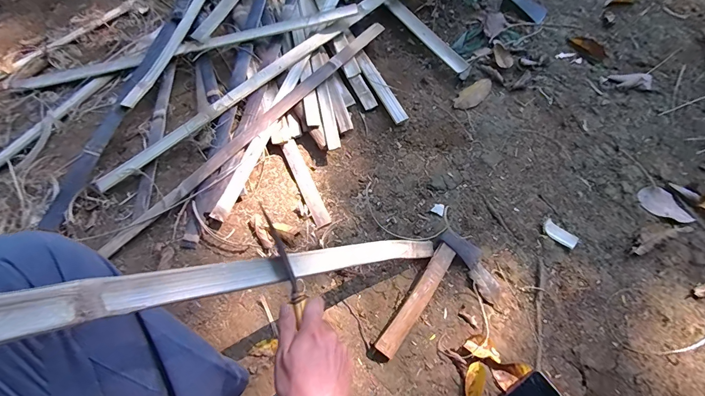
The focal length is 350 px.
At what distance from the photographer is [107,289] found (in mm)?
296

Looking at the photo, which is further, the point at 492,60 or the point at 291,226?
the point at 492,60

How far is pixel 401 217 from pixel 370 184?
0.331 feet

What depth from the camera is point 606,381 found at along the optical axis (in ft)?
1.980

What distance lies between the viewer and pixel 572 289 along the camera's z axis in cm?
67.7

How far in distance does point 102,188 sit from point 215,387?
0.515 m

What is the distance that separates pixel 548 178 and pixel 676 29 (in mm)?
644

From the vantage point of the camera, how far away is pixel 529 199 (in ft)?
2.489

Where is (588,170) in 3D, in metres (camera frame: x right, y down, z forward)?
(0.533, -0.062, 0.790)

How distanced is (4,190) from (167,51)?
46.1cm

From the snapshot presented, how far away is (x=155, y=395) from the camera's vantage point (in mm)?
438

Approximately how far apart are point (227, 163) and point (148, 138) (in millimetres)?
223

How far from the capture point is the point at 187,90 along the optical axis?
896 millimetres

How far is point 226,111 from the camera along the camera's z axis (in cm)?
81.0

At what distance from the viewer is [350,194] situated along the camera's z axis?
0.767 meters

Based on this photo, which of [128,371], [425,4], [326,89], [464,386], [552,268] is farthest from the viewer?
[425,4]

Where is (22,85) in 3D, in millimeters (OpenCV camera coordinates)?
(-839, -286, 906)

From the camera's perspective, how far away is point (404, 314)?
0.637m

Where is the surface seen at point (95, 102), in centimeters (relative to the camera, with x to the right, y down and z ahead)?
(-62.5, -23.3, 86.6)

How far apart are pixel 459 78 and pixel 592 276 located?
0.535 metres

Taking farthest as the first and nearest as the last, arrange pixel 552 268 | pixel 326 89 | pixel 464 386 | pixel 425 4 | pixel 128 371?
pixel 425 4 → pixel 326 89 → pixel 552 268 → pixel 464 386 → pixel 128 371
